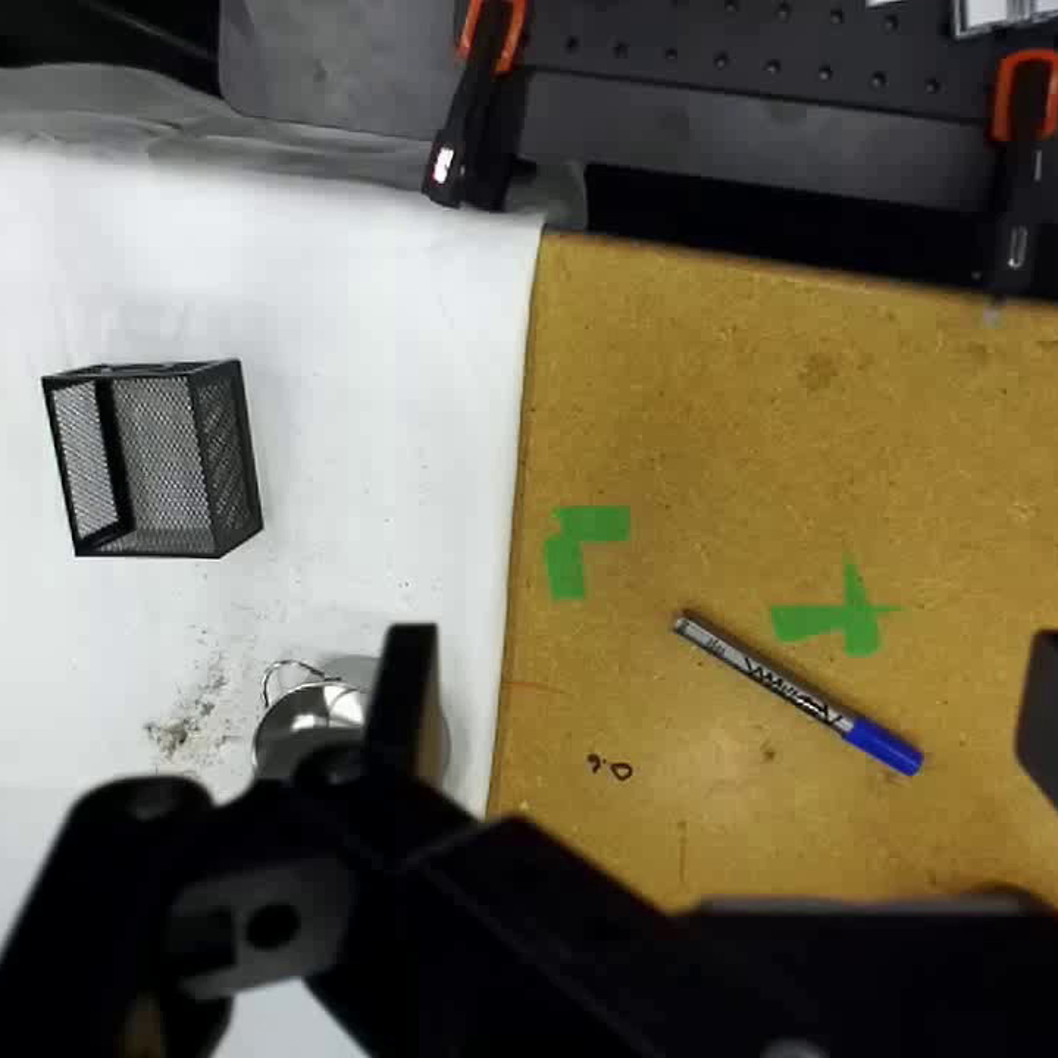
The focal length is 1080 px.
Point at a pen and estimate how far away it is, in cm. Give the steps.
Position in the image: (860, 729)
Opposite edges: (675, 622), (920, 767)
Size in the image = sqrt((920 - 675)^2 + (767 - 622)^2) = 285 px
Real size: about 16.4 cm
Depth = focal length * real size / size in the image = 1080 * 16.4 / 285 = 62.1 cm
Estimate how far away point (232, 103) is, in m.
0.632
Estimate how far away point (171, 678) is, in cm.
74.6
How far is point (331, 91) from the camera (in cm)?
61.8
